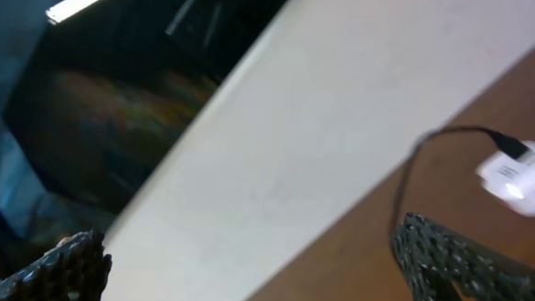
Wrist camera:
Q: What advance is still needed to bring the fingertips level with the white adapter? (in millimeters) Digits only.
A: 181
Q: Where is the white adapter left-right relative to the gripper fingers, and how far? (in millimeters)
A: 265 right
